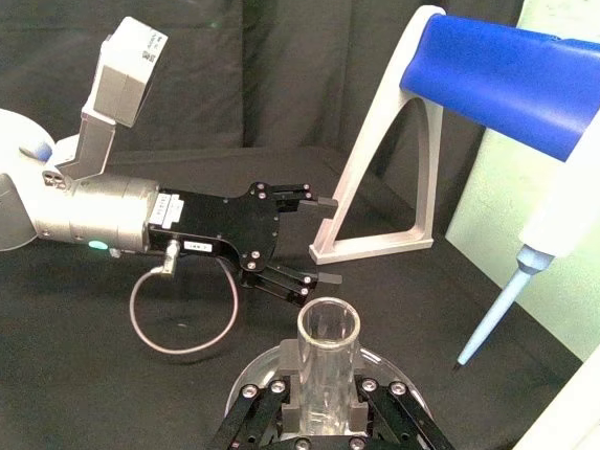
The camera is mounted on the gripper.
Camera-to-point at (495, 212) range?

about 86.7 centimetres

How far away from the viewer does the point at (539, 218) sit?

about 23.7 centimetres

Identify whichever of the point at (546, 197) and the point at (31, 64) lies farther from the camera.

the point at (31, 64)

Which one is closer to the lens, the point at (484, 284) or the point at (413, 156), in this image?

the point at (484, 284)

Can you tell how far the point at (203, 350) is from the camera?

about 35.8 centimetres

Find the distance between the point at (539, 218) and the point at (31, 64).

about 68.9 centimetres

need distance the point at (413, 156) to the point at (484, 284)

about 45.9 centimetres

How much is the distance from the point at (546, 197) to the point at (203, 350)?

about 28.4 centimetres

